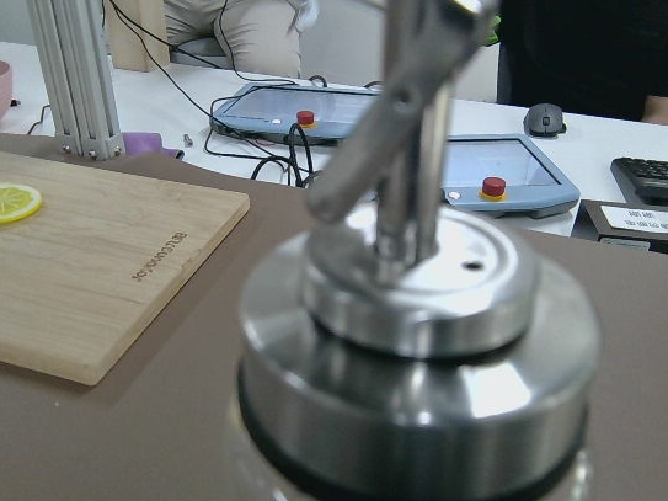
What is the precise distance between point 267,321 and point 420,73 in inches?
3.30

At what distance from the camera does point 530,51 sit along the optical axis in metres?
1.298

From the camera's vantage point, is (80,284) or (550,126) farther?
(550,126)

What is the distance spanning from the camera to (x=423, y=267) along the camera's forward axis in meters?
0.166

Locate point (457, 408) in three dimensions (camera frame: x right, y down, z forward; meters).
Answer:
(0.031, 0.040, 0.145)

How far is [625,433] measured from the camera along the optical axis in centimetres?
33.3

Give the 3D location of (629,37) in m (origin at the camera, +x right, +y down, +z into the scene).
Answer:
(0.623, -0.450, 1.201)

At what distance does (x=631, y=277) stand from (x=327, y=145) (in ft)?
1.842

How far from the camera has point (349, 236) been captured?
0.181 meters

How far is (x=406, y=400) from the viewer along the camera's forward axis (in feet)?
0.477

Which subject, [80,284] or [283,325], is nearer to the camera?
[283,325]

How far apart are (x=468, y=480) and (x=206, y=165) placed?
77.9 centimetres

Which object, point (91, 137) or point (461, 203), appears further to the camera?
point (461, 203)

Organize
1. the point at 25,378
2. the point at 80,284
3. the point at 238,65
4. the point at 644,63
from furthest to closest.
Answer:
the point at 238,65 → the point at 644,63 → the point at 80,284 → the point at 25,378

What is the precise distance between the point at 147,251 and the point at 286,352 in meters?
0.314

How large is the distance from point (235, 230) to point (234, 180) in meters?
0.102

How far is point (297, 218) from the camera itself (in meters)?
0.529

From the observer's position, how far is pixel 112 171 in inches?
22.91

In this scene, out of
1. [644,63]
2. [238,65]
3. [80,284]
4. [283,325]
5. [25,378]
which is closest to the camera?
[283,325]

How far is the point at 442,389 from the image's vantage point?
148 mm

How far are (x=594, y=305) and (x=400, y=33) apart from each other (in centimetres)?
35.9

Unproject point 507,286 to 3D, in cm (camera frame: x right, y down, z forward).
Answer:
(4.9, 1.0, 16.0)

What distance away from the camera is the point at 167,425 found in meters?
0.325
